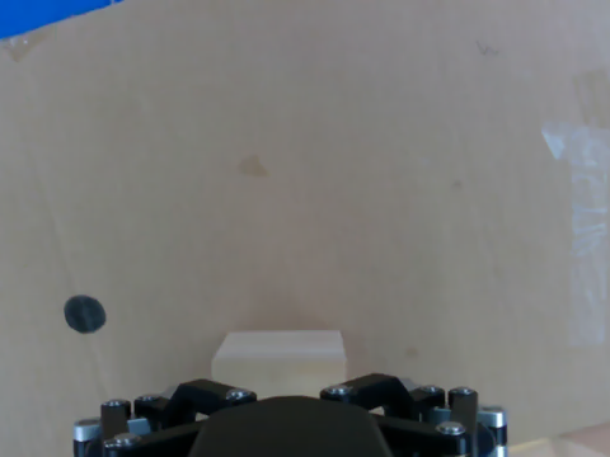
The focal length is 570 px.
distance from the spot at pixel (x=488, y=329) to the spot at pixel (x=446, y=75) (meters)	0.143
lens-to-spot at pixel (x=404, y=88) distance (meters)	0.315
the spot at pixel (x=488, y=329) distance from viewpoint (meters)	0.328
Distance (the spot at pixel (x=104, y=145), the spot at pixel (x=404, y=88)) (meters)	0.169
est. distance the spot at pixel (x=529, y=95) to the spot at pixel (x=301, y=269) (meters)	0.156
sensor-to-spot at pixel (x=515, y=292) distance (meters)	0.325
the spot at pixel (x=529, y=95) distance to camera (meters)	0.315
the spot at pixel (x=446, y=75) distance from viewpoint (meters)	0.315
